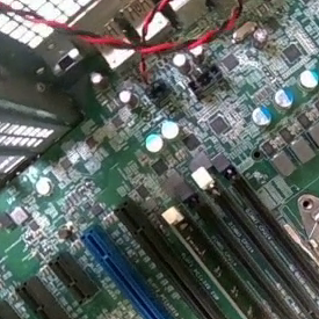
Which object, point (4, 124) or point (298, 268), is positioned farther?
point (298, 268)

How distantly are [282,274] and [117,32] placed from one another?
128mm

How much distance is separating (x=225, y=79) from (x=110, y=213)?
82 millimetres

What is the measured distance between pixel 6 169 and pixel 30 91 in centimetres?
4.5

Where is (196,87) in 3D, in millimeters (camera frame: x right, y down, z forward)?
(17, -31, 204)

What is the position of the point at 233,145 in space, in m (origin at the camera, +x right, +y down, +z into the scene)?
(0.034, -0.006, 0.210)

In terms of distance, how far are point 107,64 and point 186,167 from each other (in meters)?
0.059

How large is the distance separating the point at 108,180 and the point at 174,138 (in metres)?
0.037

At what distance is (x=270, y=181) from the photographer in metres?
0.206

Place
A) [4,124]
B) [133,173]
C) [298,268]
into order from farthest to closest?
[133,173], [298,268], [4,124]

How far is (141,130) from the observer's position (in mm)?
218

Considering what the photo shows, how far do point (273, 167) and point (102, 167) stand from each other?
8.0 cm

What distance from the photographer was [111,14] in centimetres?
20.0

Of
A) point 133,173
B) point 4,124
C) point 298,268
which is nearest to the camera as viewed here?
point 4,124

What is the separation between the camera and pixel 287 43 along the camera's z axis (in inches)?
8.12

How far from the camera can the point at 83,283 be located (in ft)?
0.701

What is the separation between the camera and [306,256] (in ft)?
0.661

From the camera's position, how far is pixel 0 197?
0.754 ft

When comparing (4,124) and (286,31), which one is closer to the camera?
(4,124)

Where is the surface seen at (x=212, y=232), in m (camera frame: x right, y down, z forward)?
(0.025, 0.034, 0.209)

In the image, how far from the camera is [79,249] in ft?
0.730

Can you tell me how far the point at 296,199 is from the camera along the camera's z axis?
0.204 meters
